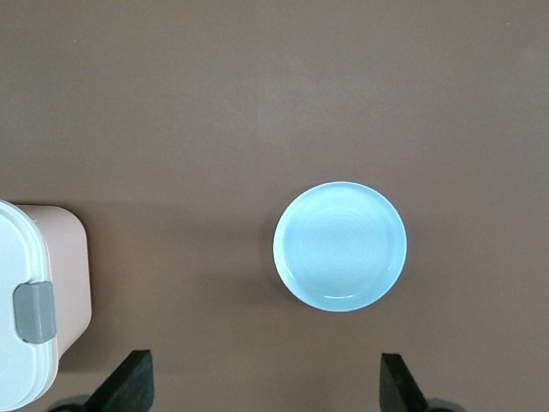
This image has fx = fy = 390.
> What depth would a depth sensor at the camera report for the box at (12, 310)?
16.2 inches or so.
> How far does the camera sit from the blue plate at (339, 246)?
21.4 inches, roughly.
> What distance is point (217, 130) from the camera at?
Roughly 21.0 inches from the viewpoint.
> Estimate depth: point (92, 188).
21.7 inches from the camera.
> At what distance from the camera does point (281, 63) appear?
20.4 inches from the camera.
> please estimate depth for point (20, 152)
Somewhere near 21.6 inches.
